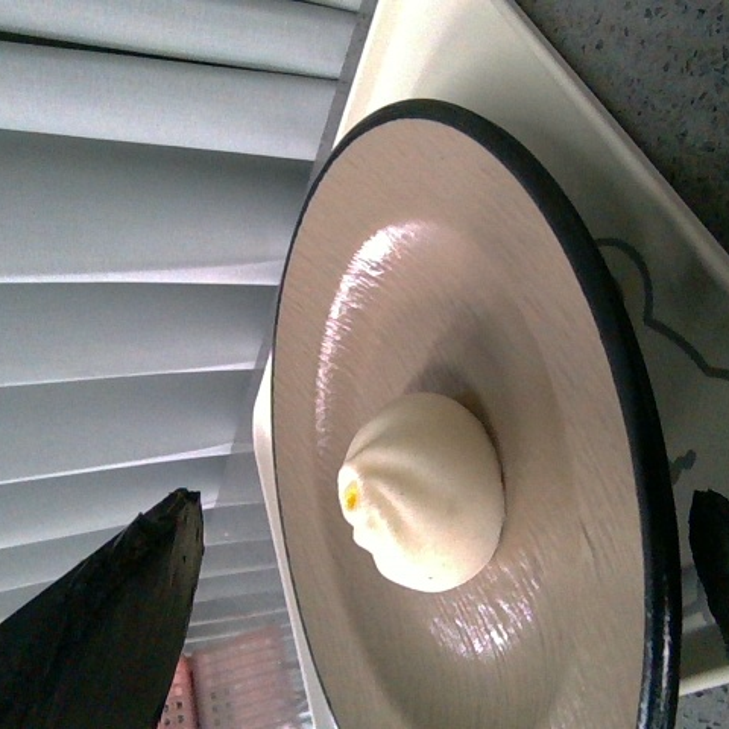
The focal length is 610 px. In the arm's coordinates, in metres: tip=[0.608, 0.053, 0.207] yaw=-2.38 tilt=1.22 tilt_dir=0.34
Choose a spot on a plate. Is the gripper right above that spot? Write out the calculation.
Plate: pixel (447, 272)
Going straight down, the gripper lands at: (595, 485)
Offset right in the picture ≈ -0.072 m
Offset up in the picture ≈ 0.041 m
Picture right, in the arm's axes = (cos(yaw), sin(yaw)) = (cos(-2.38), sin(-2.38)) = (-0.724, -0.690)
Picture up, in the arm's axes = (-sin(yaw), cos(yaw)) = (0.690, -0.724)
Move = offset right × picture right + offset up × picture up = -0.072 × (-0.724, -0.690) + 0.041 × (0.690, -0.724) = (0.080, 0.020) m
Goal = tip + move = (0.608, 0.053) + (0.080, 0.020) = (0.688, 0.073) m
Length of the move = √(0.080² + 0.020²) = 0.082 m
Lined up (within 0.02 m)? 0.082 ≥ 0.02, so no
